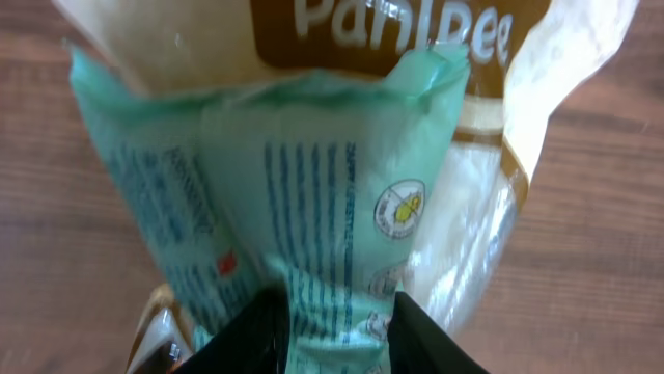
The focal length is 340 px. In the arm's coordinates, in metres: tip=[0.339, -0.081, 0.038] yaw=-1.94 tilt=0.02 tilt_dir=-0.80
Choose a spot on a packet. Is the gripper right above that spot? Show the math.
Packet: at (190, 45)
Spot straight below the gripper: (329, 307)
Gap right in the image ~ -0.044 m
Gap up in the image ~ 0.067 m
Image right, in the arm's axes = (cos(yaw), sin(yaw)) = (cos(-1.94), sin(-1.94)) = (-0.361, -0.933)
Image up, in the arm's axes = (-sin(yaw), cos(yaw)) = (0.933, -0.361)
Move = gap right * image right + gap up * image up = -0.044 * (-0.361, -0.933) + 0.067 * (0.933, -0.361) = (0.078, 0.017) m
New position = tip + move = (0.339, -0.081) + (0.078, 0.017) = (0.417, -0.064) m
Length of the move = sqrt(0.078**2 + 0.017**2) = 0.080 m
Lined up (within 0.02 m)? 0.080 >= 0.02, so no
